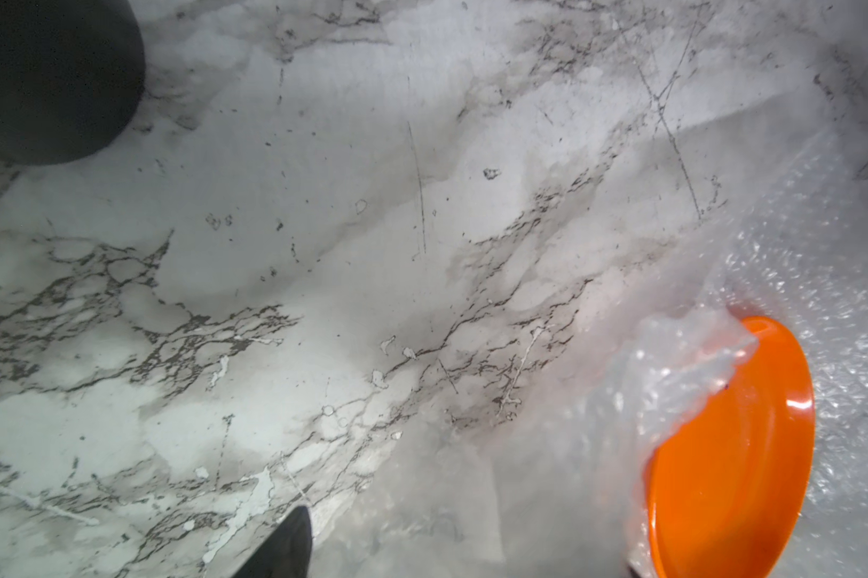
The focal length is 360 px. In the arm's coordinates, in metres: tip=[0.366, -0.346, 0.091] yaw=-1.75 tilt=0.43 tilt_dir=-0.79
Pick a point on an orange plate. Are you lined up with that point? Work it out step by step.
Orange plate: at (728, 473)
Going straight down, the gripper lands at: (385, 412)
Offset right in the image ≈ 0.209 m
Offset up in the image ≈ -0.052 m
Image right, in the arm's axes = (cos(yaw), sin(yaw)) = (cos(-1.75), sin(-1.75)) = (-0.178, -0.984)
Image up, in the arm's axes = (-sin(yaw), cos(yaw)) = (0.984, -0.178)
Move = offset right × image right + offset up × image up = 0.209 × (-0.178, -0.984) + (-0.052) × (0.984, -0.178) = (-0.088, -0.196) m
New position = tip + move = (0.366, -0.346) + (-0.088, -0.196) = (0.278, -0.542) m
Length of the move = √((-0.088)² + (-0.196)²) = 0.215 m
Lined up (within 0.02 m)? 0.215 ≥ 0.02, so no
